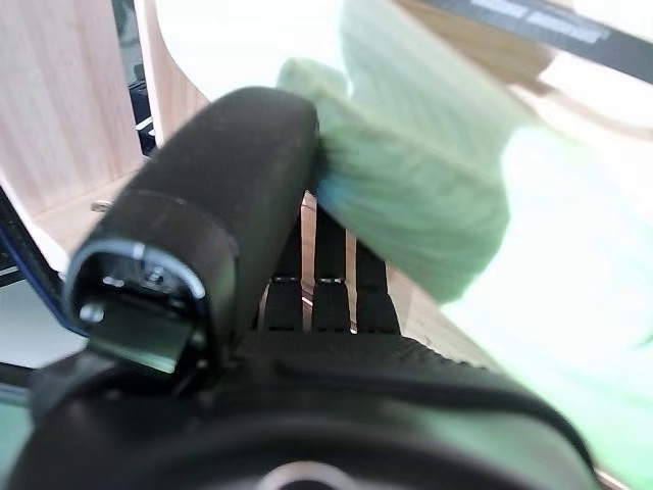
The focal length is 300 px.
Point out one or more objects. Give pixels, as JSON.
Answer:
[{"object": "cabbage", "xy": [430, 195]}]

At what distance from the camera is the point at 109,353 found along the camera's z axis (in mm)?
50

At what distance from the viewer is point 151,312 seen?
2.13 inches

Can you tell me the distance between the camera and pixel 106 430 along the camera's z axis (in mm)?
44

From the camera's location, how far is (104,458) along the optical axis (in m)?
0.04
